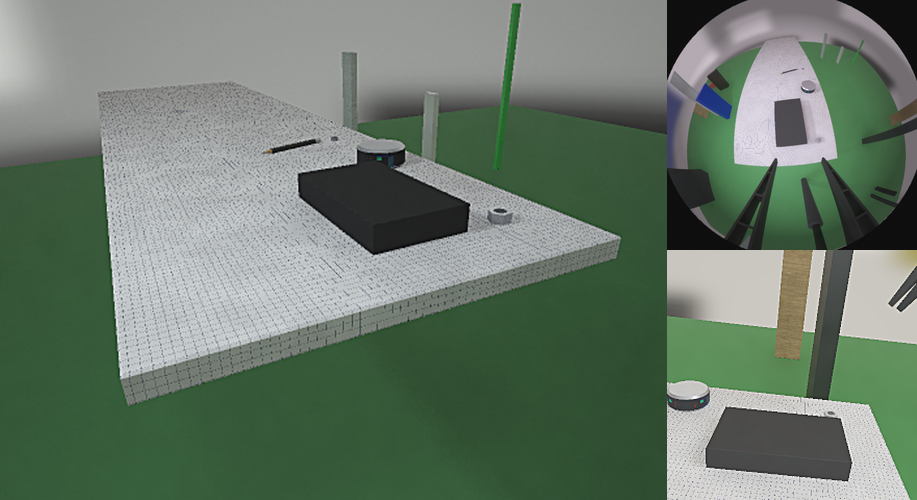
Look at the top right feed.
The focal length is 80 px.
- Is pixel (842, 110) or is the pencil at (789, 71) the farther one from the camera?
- Pixel (842, 110)
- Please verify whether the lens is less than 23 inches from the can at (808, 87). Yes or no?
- Yes
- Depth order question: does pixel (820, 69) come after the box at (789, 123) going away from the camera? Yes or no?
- Yes
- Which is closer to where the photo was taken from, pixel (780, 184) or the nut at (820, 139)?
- The nut at (820, 139)
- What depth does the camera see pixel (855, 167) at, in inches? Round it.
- 40 inches
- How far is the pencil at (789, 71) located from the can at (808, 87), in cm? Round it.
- 22 centimeters
